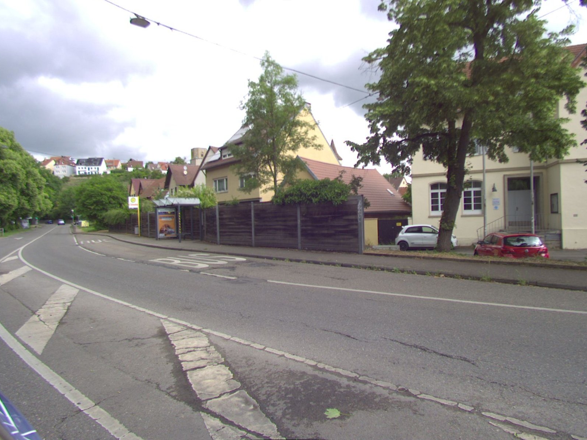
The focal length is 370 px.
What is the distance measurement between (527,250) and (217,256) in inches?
456

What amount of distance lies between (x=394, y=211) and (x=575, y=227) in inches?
548

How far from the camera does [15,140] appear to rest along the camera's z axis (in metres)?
58.4

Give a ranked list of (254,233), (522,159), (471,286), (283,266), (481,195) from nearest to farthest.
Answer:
(471,286)
(283,266)
(254,233)
(522,159)
(481,195)

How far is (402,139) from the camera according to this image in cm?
1731

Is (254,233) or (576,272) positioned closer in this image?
(576,272)

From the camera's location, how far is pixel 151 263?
14164 mm

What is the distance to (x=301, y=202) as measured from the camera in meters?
14.9

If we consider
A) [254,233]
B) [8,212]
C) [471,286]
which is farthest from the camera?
[8,212]

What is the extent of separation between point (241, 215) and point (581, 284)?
44.4ft

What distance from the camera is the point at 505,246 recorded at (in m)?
13.3

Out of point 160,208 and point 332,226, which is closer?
point 332,226

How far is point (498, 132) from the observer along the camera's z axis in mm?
13584

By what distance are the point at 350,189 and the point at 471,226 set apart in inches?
535

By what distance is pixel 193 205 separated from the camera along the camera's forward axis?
22.5 meters

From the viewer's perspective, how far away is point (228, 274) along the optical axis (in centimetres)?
1067

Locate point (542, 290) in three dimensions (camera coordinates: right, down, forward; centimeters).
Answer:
(480, 131, 712)

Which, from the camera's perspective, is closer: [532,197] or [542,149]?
[542,149]

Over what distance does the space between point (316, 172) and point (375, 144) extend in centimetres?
1404

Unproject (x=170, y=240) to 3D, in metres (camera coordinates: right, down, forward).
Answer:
(-8.91, 1.45, 26.33)

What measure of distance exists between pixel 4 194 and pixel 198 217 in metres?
39.2

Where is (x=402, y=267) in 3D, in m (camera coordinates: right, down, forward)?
(2.90, 1.24, 9.83)

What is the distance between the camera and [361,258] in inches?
472
